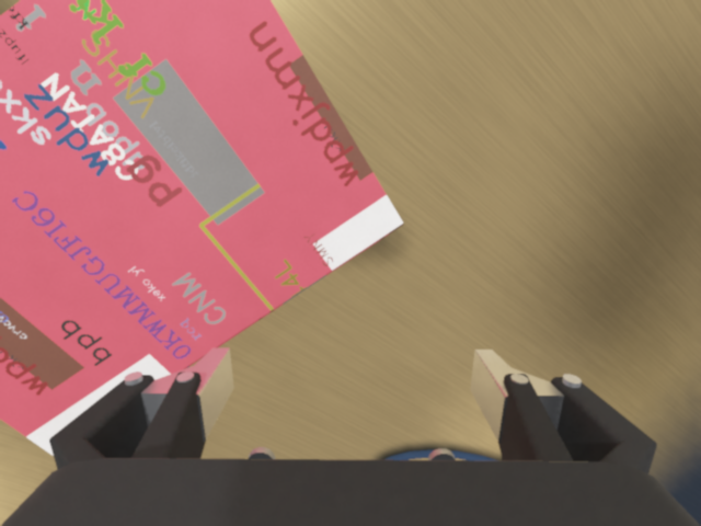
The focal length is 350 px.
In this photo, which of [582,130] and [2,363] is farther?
[582,130]

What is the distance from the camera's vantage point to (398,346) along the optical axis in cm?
20.5

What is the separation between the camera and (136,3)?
0.115 m

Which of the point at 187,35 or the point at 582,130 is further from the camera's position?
the point at 582,130

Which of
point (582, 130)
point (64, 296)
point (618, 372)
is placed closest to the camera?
point (64, 296)

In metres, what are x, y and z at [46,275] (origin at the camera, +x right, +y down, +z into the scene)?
(-0.120, 0.005, 0.138)

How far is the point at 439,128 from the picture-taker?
0.169 meters

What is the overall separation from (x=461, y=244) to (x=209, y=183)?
0.424 feet

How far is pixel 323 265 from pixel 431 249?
0.217 ft

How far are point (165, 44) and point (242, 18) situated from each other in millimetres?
28

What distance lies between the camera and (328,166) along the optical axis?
0.140 m

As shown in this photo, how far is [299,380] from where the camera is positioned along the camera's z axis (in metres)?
0.203

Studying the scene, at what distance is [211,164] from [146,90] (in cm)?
3.2

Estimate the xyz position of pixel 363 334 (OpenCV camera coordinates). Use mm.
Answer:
(7, 41, 199)

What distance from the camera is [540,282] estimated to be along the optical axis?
8.09 inches

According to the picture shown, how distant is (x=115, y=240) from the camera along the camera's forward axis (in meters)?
0.137

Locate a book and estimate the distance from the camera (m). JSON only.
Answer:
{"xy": [159, 192], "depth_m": 0.134}

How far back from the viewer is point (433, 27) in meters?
0.154
